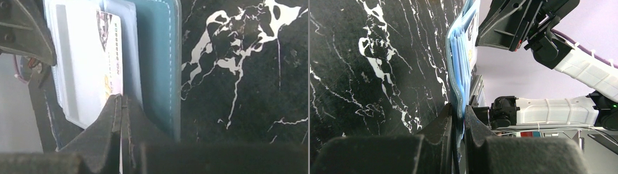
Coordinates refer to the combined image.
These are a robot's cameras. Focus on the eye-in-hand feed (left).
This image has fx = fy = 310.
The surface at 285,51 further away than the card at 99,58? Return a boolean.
true
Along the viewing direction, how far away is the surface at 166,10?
0.125 metres from the camera.
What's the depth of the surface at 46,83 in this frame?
Around 0.511 metres.
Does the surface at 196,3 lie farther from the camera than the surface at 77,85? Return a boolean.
true
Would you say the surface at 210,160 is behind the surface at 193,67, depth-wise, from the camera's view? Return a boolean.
false
